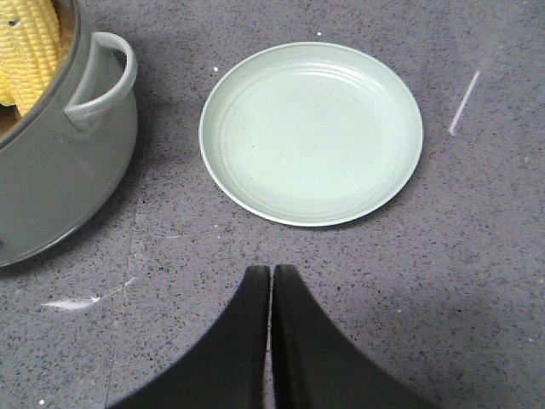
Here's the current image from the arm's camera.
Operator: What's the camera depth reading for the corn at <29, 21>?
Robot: 0.293 m
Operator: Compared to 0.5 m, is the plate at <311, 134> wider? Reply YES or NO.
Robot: NO
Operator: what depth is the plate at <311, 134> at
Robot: 0.397 m
